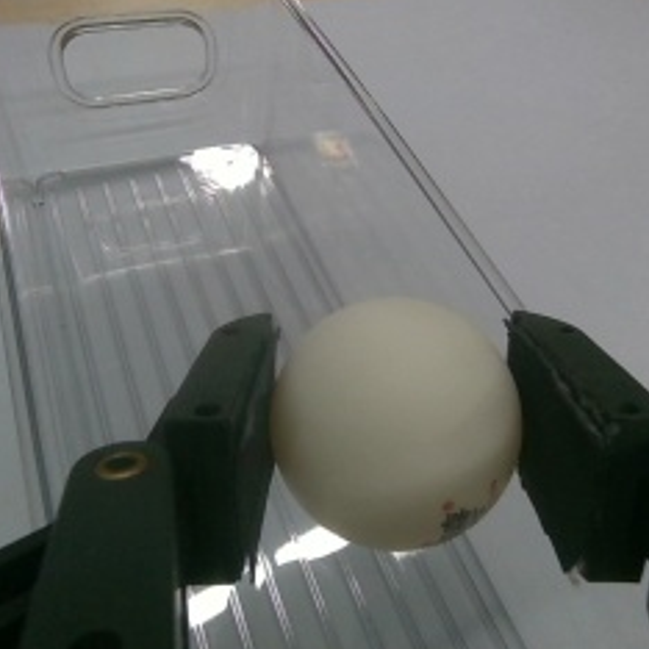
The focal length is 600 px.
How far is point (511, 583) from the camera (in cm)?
16.7
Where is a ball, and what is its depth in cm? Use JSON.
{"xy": [397, 420], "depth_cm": 7.6}
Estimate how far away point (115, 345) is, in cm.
19.4
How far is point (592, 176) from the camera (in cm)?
28.1
